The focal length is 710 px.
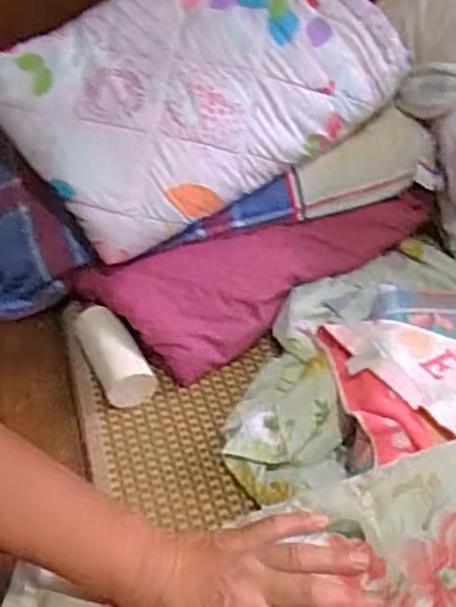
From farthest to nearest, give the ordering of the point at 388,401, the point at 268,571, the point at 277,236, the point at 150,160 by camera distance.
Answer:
the point at 277,236 > the point at 150,160 > the point at 388,401 > the point at 268,571

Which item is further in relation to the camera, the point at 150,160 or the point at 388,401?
the point at 150,160

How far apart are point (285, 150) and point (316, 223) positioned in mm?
106

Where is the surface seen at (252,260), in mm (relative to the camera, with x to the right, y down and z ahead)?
(30, -51, 860)

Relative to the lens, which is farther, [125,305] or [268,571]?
[125,305]

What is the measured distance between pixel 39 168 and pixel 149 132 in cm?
13.6

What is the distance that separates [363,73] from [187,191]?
0.260 meters

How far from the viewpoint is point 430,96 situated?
2.909 feet

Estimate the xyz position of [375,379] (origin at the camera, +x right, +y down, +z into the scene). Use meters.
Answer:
(0.145, 0.075, 0.705)

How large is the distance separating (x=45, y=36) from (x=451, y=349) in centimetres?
58.8

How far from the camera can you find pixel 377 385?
69.7 centimetres

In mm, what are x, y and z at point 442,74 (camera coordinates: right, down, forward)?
(264, -282, 877)

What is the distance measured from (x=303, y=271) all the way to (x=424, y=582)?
462 millimetres

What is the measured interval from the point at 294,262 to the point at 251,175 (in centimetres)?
11.5

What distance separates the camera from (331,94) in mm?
853

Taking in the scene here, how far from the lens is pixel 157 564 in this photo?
458mm

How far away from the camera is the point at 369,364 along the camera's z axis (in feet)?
2.355

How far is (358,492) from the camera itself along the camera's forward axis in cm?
51.2

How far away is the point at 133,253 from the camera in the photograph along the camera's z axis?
82.8 cm

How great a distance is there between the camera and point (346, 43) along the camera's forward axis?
0.850 metres

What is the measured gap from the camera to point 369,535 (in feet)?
1.605

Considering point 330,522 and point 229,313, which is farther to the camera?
point 229,313

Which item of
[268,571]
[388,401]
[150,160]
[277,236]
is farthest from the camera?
[277,236]
